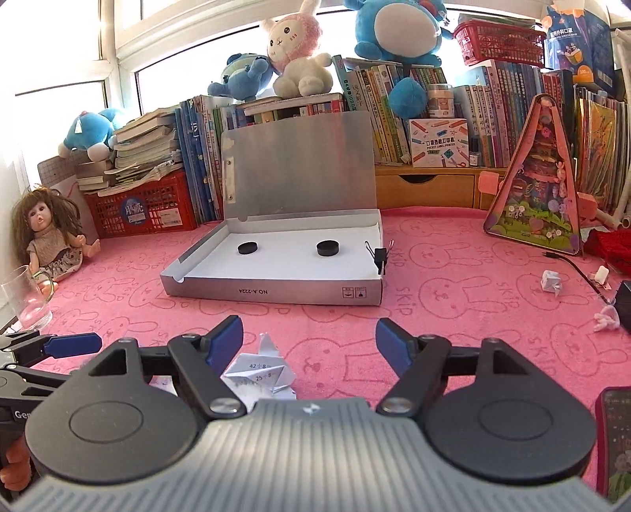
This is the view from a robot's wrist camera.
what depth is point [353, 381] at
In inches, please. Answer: 9.2 in
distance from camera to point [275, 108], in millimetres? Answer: 549 mm
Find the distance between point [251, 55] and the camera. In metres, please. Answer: 0.591 m
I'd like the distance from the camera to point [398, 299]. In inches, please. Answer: 13.0 in
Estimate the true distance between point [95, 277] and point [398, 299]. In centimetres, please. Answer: 56.2 cm
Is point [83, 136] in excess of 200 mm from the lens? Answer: yes
